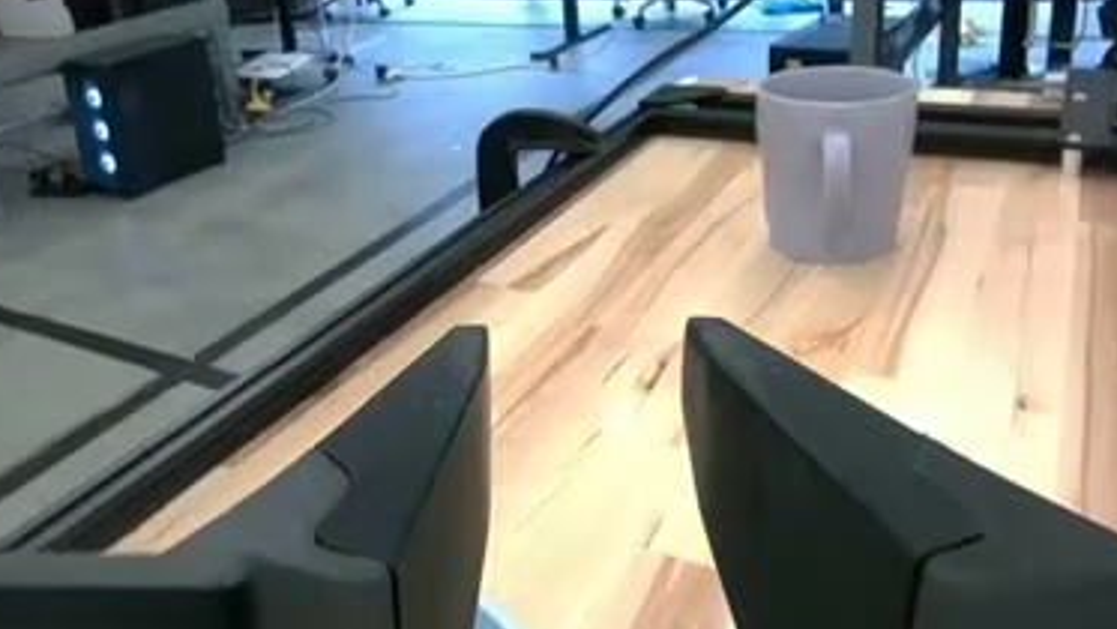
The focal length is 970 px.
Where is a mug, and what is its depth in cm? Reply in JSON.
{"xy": [831, 109], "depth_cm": 53.7}
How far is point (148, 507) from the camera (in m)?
0.400
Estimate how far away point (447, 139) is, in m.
3.731
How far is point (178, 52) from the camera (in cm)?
346.5
